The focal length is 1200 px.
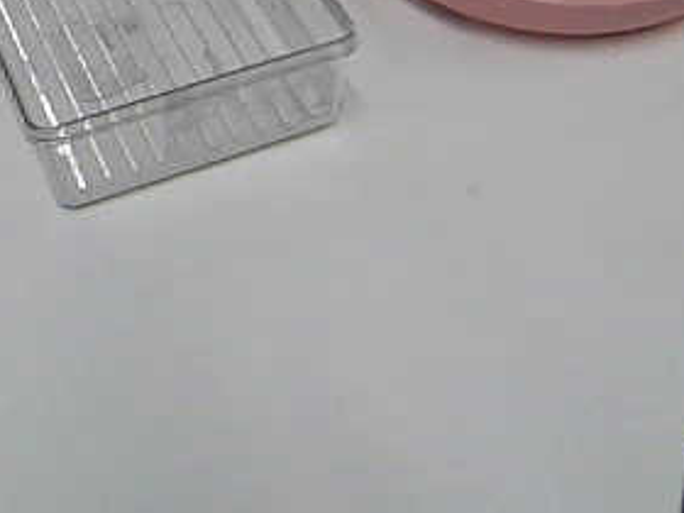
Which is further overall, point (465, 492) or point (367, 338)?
point (367, 338)

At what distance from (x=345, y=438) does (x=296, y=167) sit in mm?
125

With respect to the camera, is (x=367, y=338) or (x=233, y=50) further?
(x=233, y=50)

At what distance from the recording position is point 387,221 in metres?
0.469

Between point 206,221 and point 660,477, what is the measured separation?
0.189m

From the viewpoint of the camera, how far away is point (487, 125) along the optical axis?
0.503 meters

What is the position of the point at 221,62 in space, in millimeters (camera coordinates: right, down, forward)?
(-53, -85, 521)

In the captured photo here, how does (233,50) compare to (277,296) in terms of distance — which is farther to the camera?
(233,50)

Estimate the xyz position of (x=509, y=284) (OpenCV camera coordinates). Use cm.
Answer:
(6.2, 1.0, 45.1)

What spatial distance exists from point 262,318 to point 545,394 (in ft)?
0.339

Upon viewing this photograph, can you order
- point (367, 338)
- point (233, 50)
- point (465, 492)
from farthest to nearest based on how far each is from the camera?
point (233, 50)
point (367, 338)
point (465, 492)

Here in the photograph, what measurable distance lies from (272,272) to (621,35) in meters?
0.204

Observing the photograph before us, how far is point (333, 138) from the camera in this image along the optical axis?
0.496 meters

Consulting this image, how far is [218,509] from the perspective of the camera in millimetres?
390

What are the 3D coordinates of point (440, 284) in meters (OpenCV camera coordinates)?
(0.037, 0.010, 0.450)

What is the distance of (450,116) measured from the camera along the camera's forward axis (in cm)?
50.6

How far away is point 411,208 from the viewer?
1.551ft

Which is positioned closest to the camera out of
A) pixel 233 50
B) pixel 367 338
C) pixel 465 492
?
pixel 465 492

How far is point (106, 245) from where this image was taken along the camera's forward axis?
0.456 m

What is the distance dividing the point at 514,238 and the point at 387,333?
0.068m

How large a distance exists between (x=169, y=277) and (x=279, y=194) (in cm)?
5.8

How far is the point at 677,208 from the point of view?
0.477 metres

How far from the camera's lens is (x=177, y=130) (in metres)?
0.464
